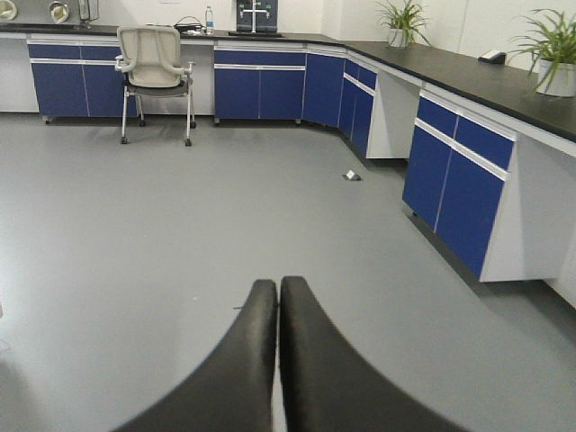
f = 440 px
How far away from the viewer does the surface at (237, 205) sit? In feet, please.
8
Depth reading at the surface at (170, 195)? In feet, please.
8
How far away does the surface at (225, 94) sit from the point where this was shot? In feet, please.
13
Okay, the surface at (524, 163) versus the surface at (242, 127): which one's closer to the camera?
surface at (524, 163)
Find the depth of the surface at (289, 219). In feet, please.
8
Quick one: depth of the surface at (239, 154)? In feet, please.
11
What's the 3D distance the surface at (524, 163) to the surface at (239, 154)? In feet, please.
7
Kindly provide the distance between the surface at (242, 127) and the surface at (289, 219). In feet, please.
6
